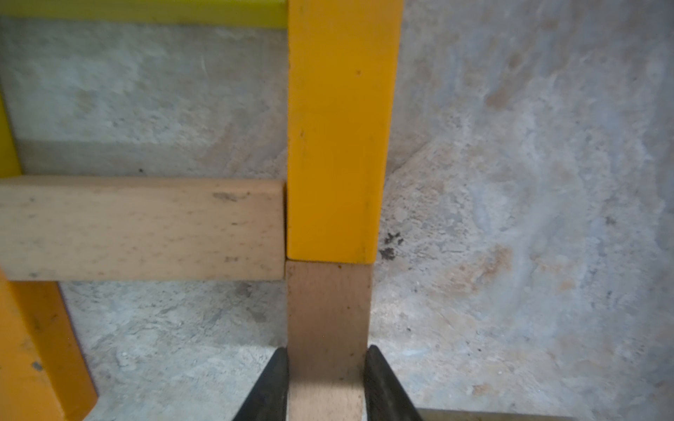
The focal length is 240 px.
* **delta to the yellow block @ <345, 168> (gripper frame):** 0.005 m right, then 0.070 m up, then 0.005 m forward
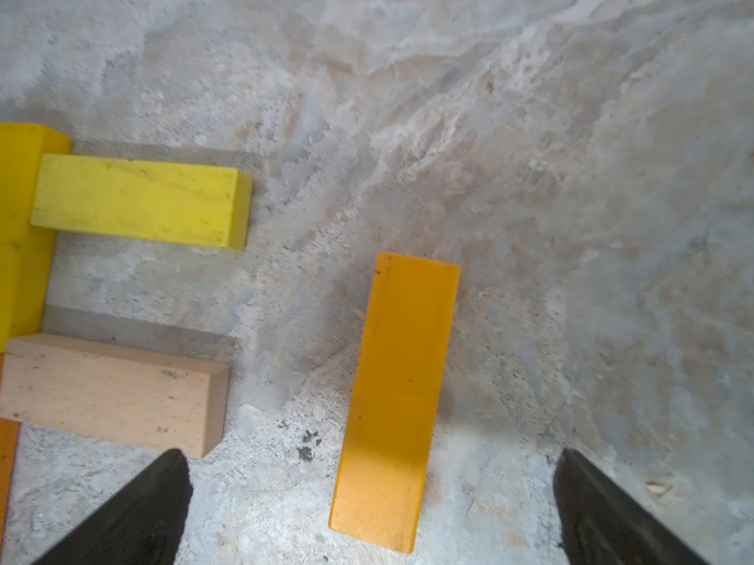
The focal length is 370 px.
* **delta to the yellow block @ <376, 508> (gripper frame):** 0.003 m right, then 0.040 m down, then 0.014 m forward
